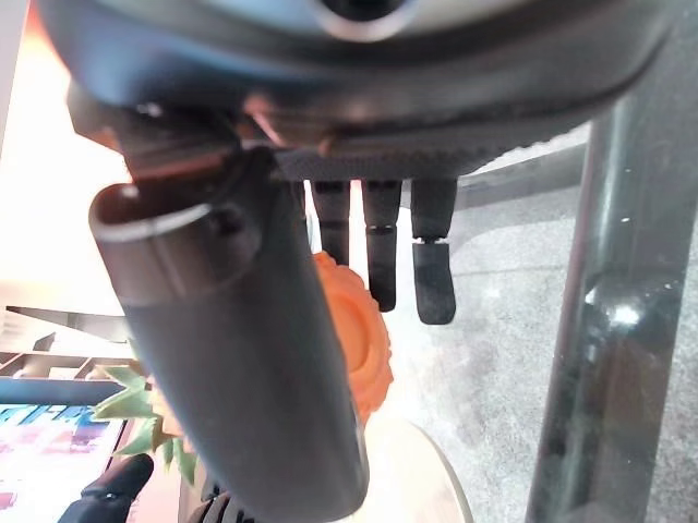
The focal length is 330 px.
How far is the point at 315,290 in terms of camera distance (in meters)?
0.059

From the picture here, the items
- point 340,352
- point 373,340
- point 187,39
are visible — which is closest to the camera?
point 187,39

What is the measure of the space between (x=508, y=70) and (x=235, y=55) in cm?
3.3

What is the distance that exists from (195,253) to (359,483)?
7.3 cm

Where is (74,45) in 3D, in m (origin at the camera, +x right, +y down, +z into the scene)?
(-0.032, -0.027, 0.038)

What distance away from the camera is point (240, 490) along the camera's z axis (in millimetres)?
64

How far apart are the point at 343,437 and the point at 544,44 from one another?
7.5 centimetres

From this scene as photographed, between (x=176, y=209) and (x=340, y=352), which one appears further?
(x=340, y=352)

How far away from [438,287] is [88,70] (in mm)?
120

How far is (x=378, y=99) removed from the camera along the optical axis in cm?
4.2

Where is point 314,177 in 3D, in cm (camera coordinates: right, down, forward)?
(-0.6, -1.8, 6.4)

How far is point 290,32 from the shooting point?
0.120 feet

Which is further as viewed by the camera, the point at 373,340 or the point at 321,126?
the point at 373,340

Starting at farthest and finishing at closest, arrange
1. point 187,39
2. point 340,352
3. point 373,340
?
point 373,340, point 340,352, point 187,39

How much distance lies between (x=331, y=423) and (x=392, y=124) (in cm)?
5.6

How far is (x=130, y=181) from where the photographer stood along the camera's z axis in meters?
0.045

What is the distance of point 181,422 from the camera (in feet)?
0.180

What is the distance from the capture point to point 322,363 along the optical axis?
0.062 meters

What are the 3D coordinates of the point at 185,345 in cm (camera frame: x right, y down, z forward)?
(-2.3, 1.1, 4.8)

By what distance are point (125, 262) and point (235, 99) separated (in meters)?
0.025

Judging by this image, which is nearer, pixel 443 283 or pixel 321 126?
pixel 321 126

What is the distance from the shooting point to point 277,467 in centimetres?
6.3

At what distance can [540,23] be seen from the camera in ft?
0.124
